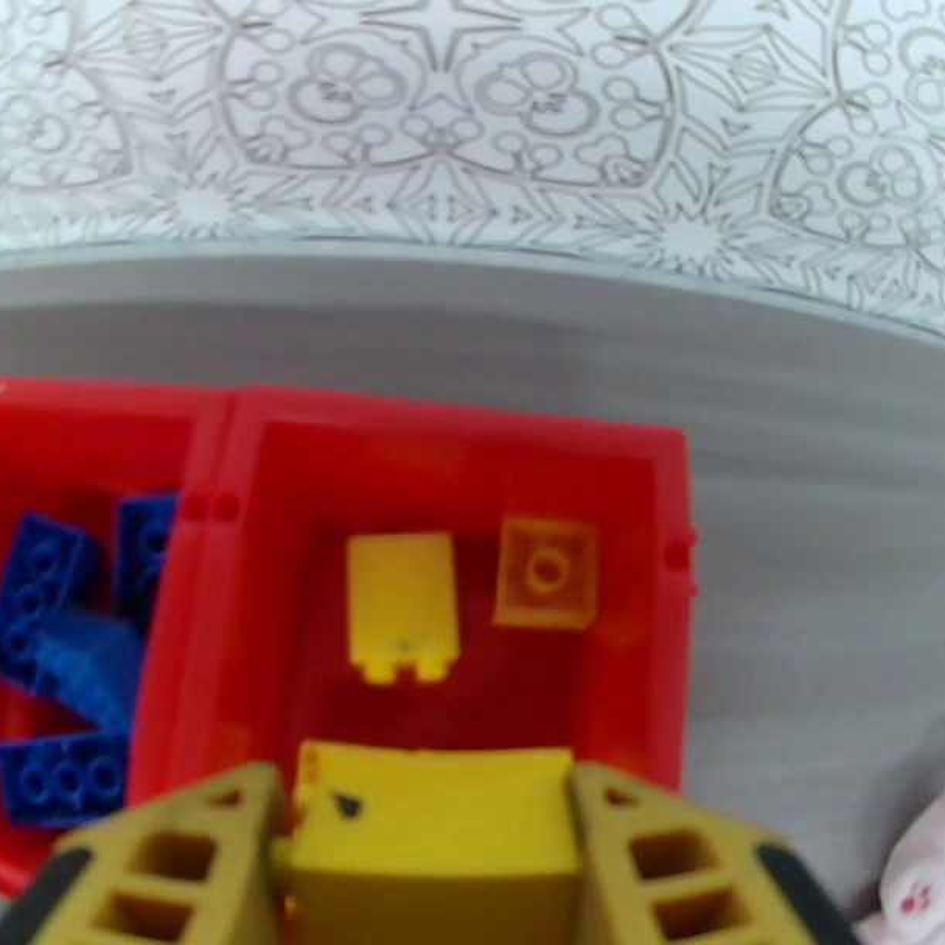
**Question:** What would you say the width of one of the yellow legos is, in centimetres? Reply in plain English.
**Answer:** I'd put it at 3.3 cm.

**Question:** Estimate depth: the yellow legos. Report lengths in centimetres. Reply in plain English.
**Answer:** Looks like 18.9 cm.

**Question:** i need the depth for the yellow brick
Report lengths in centimetres. Reply in plain English.
**Answer:** About 7.2 cm.

